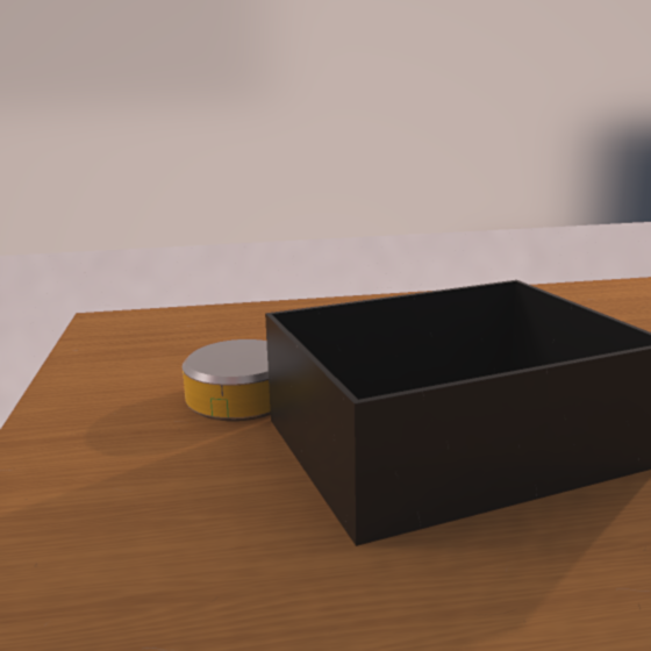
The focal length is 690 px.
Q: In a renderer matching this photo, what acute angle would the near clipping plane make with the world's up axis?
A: 19 deg
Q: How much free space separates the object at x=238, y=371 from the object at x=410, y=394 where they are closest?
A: 0.4 cm
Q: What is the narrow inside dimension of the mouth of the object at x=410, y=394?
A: 15.0 cm
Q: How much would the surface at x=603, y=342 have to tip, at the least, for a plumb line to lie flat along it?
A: 0 deg
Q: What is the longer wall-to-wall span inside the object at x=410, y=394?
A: 19.7 cm
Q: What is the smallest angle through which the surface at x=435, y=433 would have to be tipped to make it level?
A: 90 deg
